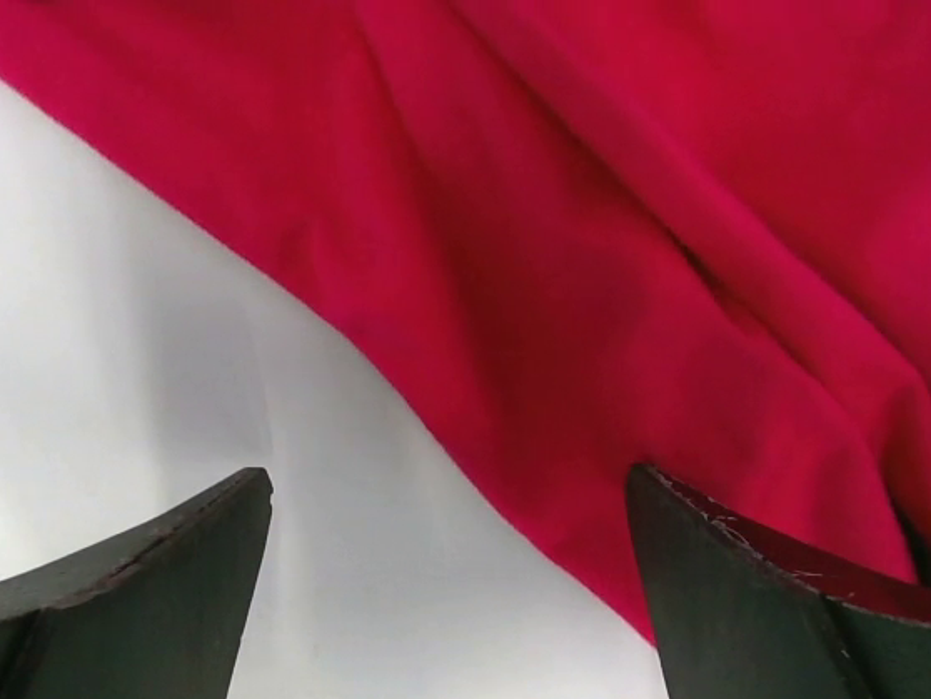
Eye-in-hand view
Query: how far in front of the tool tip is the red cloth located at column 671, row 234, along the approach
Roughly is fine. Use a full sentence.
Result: The forward distance from the fingertips along the gripper's axis to the red cloth located at column 671, row 234 is 3 centimeters.
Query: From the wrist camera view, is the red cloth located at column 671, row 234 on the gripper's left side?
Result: no
